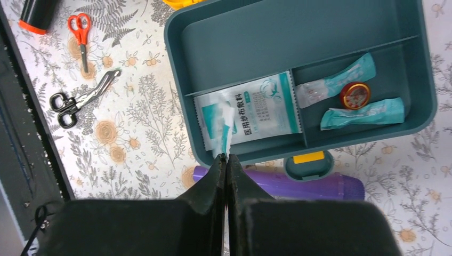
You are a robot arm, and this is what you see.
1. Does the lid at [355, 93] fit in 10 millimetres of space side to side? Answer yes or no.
no
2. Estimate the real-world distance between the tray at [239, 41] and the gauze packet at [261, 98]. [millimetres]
63 millimetres
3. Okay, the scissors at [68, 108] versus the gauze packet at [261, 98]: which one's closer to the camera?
the gauze packet
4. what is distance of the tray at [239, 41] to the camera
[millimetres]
232 millimetres
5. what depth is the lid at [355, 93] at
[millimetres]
209 millimetres
